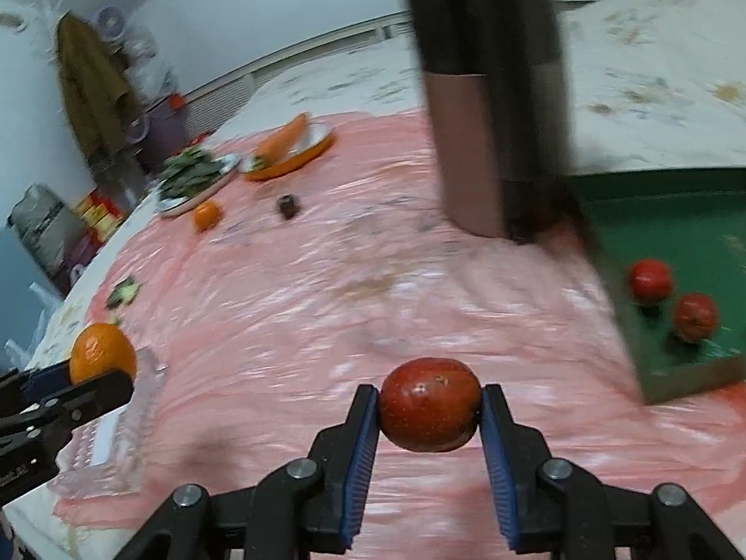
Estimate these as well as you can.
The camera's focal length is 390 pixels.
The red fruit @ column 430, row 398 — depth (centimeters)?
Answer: 10.5 centimeters
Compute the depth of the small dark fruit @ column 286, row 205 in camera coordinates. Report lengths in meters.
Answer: 0.437 meters
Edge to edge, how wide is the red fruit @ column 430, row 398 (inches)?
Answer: 1.1 inches
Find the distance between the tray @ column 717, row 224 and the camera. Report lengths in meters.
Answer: 0.286 meters
